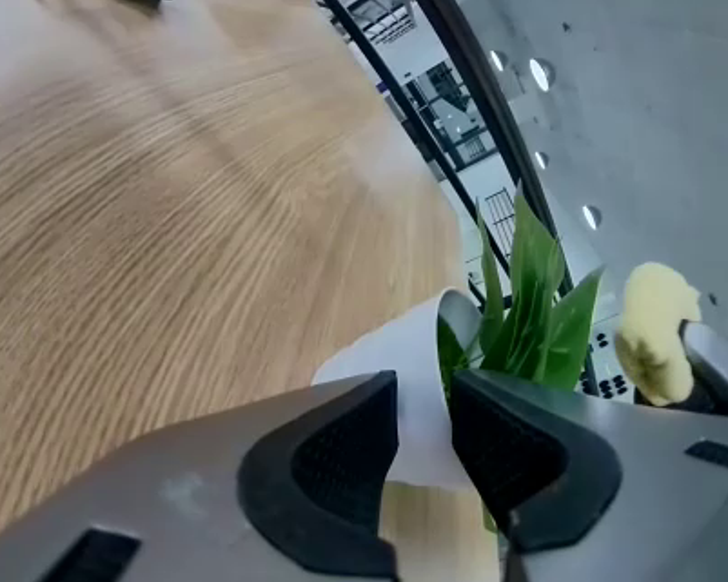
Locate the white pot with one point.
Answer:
(393, 359)

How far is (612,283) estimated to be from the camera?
4357 mm

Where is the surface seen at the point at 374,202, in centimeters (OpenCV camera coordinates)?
(1.2, -11.1, 33.0)

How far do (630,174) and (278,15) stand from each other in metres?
5.61

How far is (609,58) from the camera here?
1921mm

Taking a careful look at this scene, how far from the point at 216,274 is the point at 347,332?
0.347ft

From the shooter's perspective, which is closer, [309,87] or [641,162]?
[309,87]

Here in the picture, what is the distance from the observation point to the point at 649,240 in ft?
10.97

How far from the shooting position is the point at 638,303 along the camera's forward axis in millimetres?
107

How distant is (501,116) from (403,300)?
0.62 metres

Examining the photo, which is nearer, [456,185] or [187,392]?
[187,392]

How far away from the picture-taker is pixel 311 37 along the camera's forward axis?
0.33 m

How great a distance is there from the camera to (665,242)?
291.2 cm

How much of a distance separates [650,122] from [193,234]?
15.641 ft

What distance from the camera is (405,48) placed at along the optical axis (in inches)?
189.47

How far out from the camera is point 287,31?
0.28 metres

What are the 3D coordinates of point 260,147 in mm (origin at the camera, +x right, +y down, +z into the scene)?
(-86, -110, 197)
